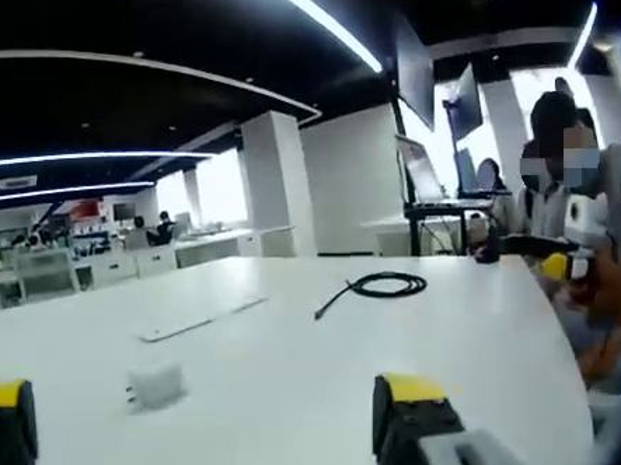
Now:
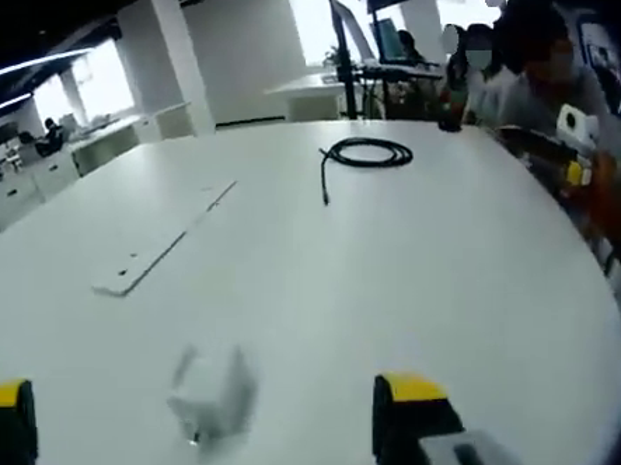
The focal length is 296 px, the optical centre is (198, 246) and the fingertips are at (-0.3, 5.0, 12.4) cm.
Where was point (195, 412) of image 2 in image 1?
[141, 381]
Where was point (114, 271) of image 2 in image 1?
[151, 329]
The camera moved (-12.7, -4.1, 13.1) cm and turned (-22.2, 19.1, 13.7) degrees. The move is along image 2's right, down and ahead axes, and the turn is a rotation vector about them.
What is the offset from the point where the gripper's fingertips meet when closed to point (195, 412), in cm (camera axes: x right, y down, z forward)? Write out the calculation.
In image 1: (141, 381)
Lens distortion: large, but it has little effect on this depth
Without the rotation = (141, 381) rotated by (22.2, -19.1, -13.7) degrees = (62, 286)
Shift in x = 62 − 195 = -133 px
Pixels from centre = 62 − 198 = -136 px
Depth = (focal length × move right − pixels from centre × move ahead) ÷ shift = (296 × (-12.7) − (-136) × 13.1) ÷ (-133) = (-3759.2 − (-1781.6)) ÷ (-133) = -1977.6 ÷ (-133) = 14.9 cm
Right of the camera ≈ -0.2 cm
Down from the camera ≈ 9.4 cm
Offset = (right, down, depth) − fingertips = (-0.2, 9.4, 14.9) − (-0.3, 5.0, 12.4) = (0.1, 4.4, 2.5) cm
Between the fingers? no
